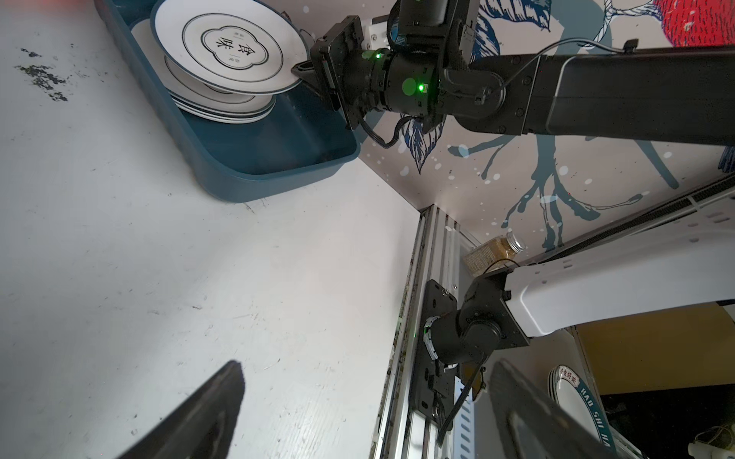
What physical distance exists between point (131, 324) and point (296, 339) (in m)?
0.145

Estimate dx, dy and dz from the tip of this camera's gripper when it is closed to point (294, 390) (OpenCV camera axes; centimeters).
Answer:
(-7.2, 10.8, 16.8)

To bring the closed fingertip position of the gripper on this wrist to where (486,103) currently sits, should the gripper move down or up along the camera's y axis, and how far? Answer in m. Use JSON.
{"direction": "up", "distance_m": 0.143}

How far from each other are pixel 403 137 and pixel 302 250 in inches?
12.96

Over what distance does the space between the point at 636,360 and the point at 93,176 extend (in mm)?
1351

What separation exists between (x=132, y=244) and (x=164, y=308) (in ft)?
0.215

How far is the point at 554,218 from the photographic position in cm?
55.8

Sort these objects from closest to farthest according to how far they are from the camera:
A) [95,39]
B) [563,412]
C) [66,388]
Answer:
[563,412] < [66,388] < [95,39]

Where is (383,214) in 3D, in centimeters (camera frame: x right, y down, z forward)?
(3.4, -1.7, 49.2)

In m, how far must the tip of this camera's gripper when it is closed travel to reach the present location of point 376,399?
0.259

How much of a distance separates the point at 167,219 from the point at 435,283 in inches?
15.77

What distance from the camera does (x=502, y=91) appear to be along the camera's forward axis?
204mm

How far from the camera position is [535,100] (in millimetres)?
203

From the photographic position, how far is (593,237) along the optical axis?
54.7 cm

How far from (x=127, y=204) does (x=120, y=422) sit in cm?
17.7

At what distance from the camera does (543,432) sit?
0.068 meters

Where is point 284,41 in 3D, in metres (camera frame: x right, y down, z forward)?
(-0.119, -0.248, 0.373)

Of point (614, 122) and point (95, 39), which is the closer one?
point (614, 122)

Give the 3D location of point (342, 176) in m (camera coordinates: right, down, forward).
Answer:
(-0.043, -0.082, 0.473)

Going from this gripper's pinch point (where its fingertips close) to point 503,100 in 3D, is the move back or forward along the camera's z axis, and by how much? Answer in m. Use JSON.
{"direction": "forward", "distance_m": 0.117}

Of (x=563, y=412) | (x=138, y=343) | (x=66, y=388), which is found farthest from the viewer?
(x=138, y=343)

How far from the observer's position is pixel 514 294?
0.287 meters

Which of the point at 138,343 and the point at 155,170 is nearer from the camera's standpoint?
the point at 138,343

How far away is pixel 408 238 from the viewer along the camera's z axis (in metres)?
0.501

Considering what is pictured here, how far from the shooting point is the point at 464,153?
525mm

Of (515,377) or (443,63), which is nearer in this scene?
(515,377)

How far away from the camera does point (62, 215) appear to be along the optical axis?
223 millimetres
